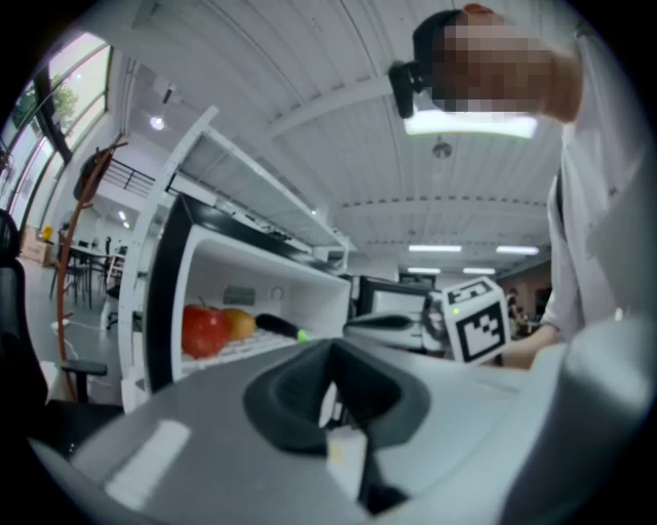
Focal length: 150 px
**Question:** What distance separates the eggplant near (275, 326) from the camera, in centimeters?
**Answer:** 34.9

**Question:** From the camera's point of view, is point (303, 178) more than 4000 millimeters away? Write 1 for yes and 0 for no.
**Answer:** 0

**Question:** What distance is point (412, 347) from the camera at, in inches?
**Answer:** 5.4

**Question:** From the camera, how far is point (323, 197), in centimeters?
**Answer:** 237.9

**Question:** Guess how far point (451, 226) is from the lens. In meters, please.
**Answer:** 2.792

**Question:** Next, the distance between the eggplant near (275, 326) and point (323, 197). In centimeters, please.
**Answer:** 236.3

